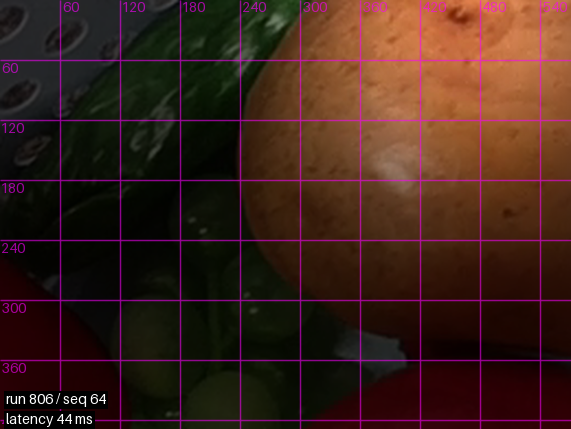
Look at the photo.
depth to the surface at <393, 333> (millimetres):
109
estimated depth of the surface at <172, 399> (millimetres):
135
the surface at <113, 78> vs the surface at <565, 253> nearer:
surface at <565, 253>
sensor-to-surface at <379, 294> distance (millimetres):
101
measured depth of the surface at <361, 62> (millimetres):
96
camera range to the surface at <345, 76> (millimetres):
97
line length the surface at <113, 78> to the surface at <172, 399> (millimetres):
59
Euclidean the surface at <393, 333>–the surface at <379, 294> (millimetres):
11
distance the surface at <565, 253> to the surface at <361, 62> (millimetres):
36
